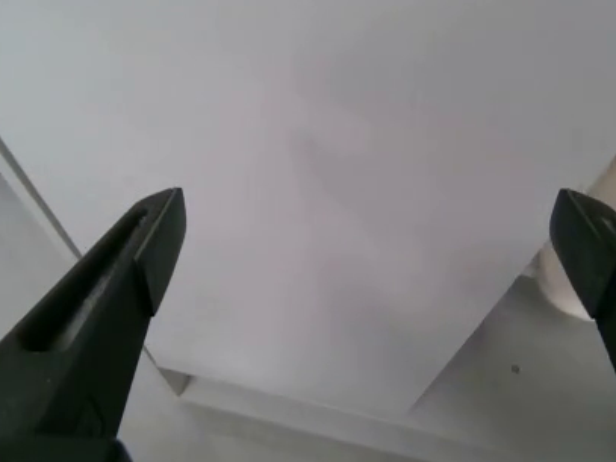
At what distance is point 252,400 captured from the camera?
607 millimetres

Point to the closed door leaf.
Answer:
(309, 138)

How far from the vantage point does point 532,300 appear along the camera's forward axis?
534 millimetres

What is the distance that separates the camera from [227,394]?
0.61m

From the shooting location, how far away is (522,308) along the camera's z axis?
53.0cm
